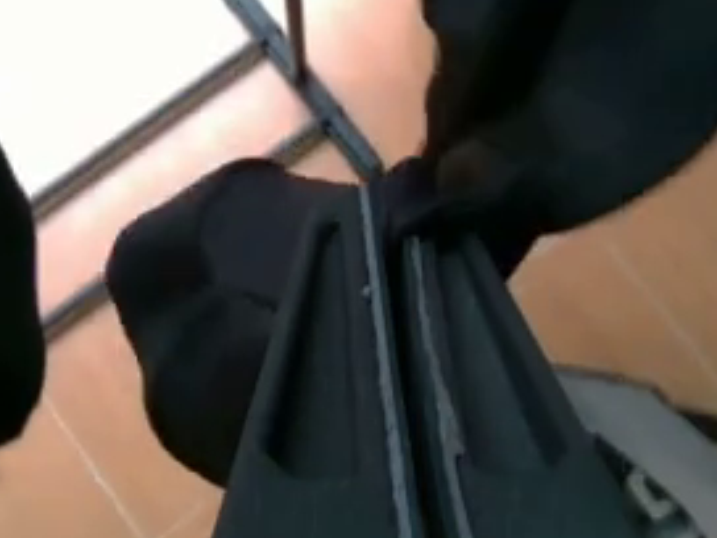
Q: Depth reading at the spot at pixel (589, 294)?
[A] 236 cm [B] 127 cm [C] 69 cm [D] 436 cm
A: B
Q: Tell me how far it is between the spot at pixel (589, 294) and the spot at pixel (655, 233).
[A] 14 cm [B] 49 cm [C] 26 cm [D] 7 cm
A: A
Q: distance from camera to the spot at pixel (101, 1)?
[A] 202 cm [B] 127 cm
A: B
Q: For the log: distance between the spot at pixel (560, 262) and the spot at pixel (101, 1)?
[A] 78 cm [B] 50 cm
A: A
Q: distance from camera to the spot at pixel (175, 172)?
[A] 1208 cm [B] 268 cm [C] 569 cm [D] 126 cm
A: D
